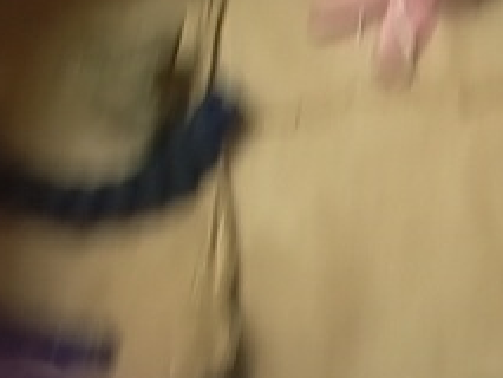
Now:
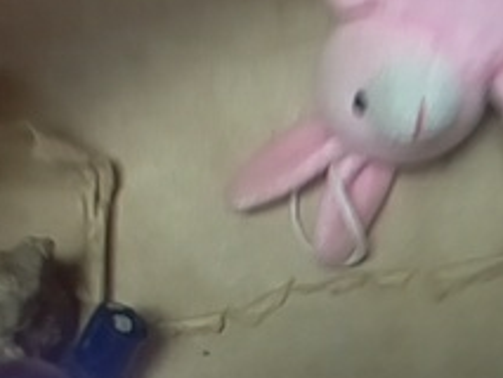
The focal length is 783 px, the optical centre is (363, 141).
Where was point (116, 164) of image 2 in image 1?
out of view
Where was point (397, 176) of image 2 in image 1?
[440, 3]
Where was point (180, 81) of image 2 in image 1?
out of view
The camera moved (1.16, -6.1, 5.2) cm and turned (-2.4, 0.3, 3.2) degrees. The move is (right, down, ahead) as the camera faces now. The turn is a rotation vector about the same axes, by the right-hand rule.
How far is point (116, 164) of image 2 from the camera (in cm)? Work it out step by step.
Match in image 1: out of view, so can't triangulate
Depth ~ 18.4 cm
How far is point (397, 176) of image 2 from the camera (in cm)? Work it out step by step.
Match in image 1: (440, 3)
Lens distortion: small
Without the rotation = (440, 3) rotated by (2.4, -0.3, -3.2) degrees = (428, -35)
Disparity in y = -35 - 176 = -211 px
Pixels from centre = -35 - 141 = -176 px
Depth = (focal length * move down - pixels from centre * move ahead) / disparity = (783 * (-6.1) - (-176) * 5.2) / (-211) = (-4776.3 - (-915.2)) / (-211) = -3861.1 / (-211) = 18.3 cm
